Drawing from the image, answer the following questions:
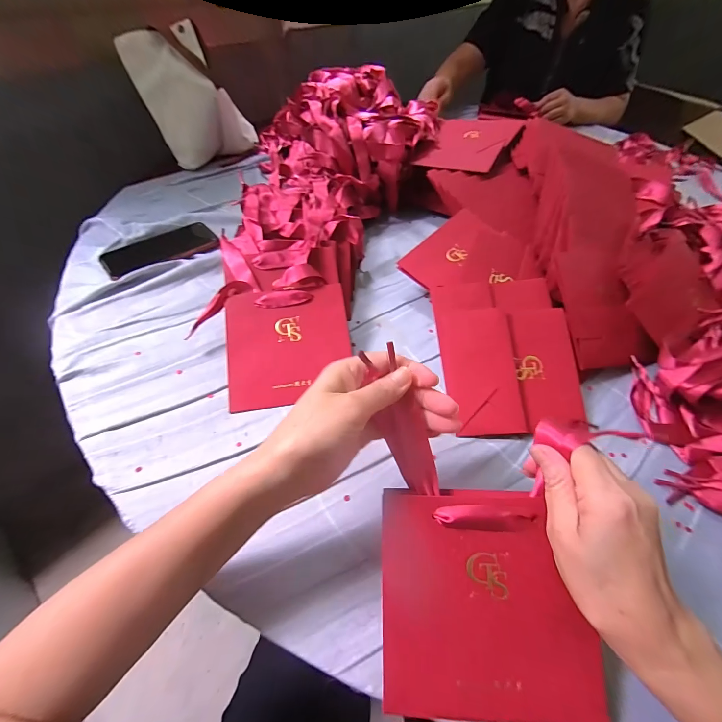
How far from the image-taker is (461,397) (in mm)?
341

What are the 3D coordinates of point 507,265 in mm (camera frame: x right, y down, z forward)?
(190, -124, 416)

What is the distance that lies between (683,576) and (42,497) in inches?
60.96

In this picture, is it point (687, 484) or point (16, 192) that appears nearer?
point (687, 484)

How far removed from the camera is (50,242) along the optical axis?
885 millimetres

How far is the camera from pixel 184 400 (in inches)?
13.79

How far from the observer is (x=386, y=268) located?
50.2 centimetres

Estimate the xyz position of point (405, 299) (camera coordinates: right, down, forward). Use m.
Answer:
(0.065, -0.089, 0.462)

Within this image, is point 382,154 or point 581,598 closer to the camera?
point 581,598

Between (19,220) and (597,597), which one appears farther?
(19,220)

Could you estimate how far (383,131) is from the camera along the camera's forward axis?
53.1 cm

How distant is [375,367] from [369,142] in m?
0.46

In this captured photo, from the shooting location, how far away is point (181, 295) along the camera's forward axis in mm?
454

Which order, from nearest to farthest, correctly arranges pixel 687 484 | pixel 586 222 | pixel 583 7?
pixel 687 484 < pixel 586 222 < pixel 583 7

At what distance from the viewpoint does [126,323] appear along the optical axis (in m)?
0.42

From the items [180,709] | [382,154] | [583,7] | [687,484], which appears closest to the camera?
[687,484]

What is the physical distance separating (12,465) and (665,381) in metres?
1.60

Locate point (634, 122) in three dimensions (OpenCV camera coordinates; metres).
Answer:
(1.079, -0.942, 1.266)

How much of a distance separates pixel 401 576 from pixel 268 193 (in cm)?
49.3

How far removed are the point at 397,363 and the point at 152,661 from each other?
1086 mm

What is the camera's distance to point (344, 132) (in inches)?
19.87

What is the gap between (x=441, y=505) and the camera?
22.2cm

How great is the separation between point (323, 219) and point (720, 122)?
5.794 ft
